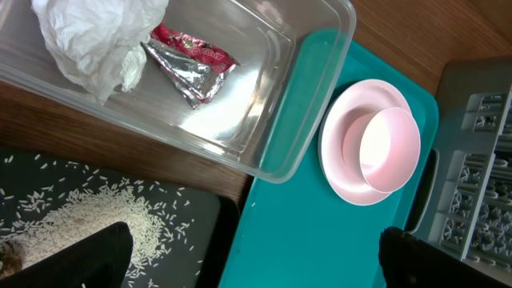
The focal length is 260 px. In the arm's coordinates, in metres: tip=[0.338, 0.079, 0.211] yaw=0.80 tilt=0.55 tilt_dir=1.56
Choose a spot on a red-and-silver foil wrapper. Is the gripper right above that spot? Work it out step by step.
Red-and-silver foil wrapper: at (198, 66)
Where the gripper would land: (177, 157)
Error right in the picture ≈ 0.018 m
Error up in the picture ≈ 0.097 m
Picture right, in the arm's axes = (cos(yaw), sin(yaw)) = (cos(0.80), sin(0.80)) = (0.697, 0.717)
Picture up, in the arm's axes = (-sin(yaw), cos(yaw)) = (-0.717, 0.697)
Move = error right × picture right + error up × picture up = 0.018 × (0.697, 0.717) + 0.097 × (-0.717, 0.697) = (-0.057, 0.081) m
New position = tip + move = (0.338, 0.079) + (-0.057, 0.081) = (0.281, 0.160) m
Distance to move = √((-0.057)² + 0.081²) = 0.099 m
Lined up (within 0.02 m)? 0.099 ≥ 0.02, so no
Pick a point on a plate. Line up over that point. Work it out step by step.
Plate: at (372, 95)
Where the gripper would land: (177, 157)
Error right in the picture ≈ 0.278 m
Error up in the picture ≈ 0.082 m
Picture right, in the arm's axes = (cos(yaw), sin(yaw)) = (cos(0.80), sin(0.80)) = (0.697, 0.717)
Picture up, in the arm's axes = (-sin(yaw), cos(yaw)) = (-0.717, 0.697)
Move = error right × picture right + error up × picture up = 0.278 × (0.697, 0.717) + 0.082 × (-0.717, 0.697) = (0.135, 0.256) m
New position = tip + move = (0.338, 0.079) + (0.135, 0.256) = (0.473, 0.335) m
Distance to move = √(0.135² + 0.256²) = 0.289 m
Lined up before the move (within 0.02 m)? 0.289 ≥ 0.02, so no
